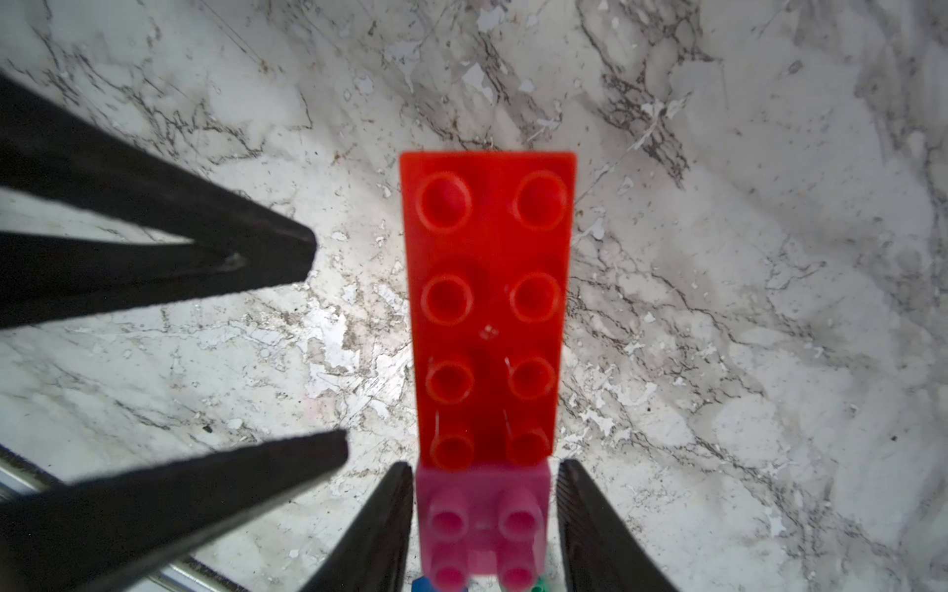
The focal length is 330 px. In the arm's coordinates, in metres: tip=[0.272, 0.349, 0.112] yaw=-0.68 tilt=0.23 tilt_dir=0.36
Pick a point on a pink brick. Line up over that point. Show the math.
Pink brick: pixel (483, 517)
Spot straight below the gripper: (478, 483)
Error right in the picture ≈ -0.001 m
Error up in the picture ≈ 0.007 m, after correcting for the viewing angle (in raw pixels, the point is below the landing spot)
Picture right, in the arm's axes = (cos(yaw), sin(yaw)) = (cos(-0.68), sin(-0.68)) = (0.778, -0.629)
Picture up, in the arm's axes = (-sin(yaw), cos(yaw)) = (0.629, 0.778)
Move = error right * picture right + error up * picture up = -0.001 * (0.778, -0.629) + 0.007 * (0.629, 0.778) = (0.004, 0.006) m
Goal = tip + move = (0.272, 0.349) + (0.004, 0.006) = (0.276, 0.355) m
Distance to move = sqrt(0.004^2 + 0.006^2) = 0.007 m
Lined up before moving (within 0.02 m)? 0.007 < 0.02, so yes
